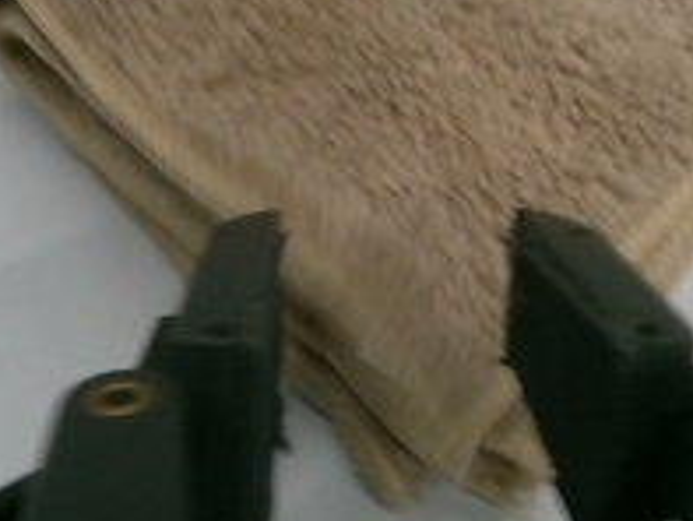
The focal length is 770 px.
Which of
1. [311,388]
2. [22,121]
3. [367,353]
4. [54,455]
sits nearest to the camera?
[54,455]

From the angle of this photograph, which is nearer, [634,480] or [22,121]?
[634,480]

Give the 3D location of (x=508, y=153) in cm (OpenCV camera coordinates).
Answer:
(2.7, -1.8, 12.7)

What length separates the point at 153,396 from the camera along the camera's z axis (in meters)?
0.067

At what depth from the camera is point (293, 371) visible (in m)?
0.120

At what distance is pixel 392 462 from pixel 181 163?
0.059 meters

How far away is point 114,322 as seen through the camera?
132mm

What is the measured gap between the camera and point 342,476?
12.9 cm

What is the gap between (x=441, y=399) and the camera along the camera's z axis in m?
0.100

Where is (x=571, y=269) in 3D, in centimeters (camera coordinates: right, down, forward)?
(2.5, 0.1, 8.5)

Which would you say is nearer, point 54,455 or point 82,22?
point 54,455

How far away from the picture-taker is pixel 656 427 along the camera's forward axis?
2.91 inches

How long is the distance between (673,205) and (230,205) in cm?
7.3

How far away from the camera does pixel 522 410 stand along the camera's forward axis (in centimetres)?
10.4

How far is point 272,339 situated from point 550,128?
2.89 inches

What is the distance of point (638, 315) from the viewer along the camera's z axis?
0.076m

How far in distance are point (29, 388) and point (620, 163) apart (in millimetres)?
106

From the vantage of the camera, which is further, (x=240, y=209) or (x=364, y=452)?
(x=364, y=452)

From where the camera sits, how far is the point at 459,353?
0.337 feet

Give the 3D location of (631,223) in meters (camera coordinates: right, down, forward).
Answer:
(0.045, -0.006, 0.123)

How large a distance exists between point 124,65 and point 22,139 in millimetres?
37

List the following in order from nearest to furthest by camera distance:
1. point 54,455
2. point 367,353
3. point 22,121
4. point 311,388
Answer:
point 54,455 < point 367,353 < point 311,388 < point 22,121
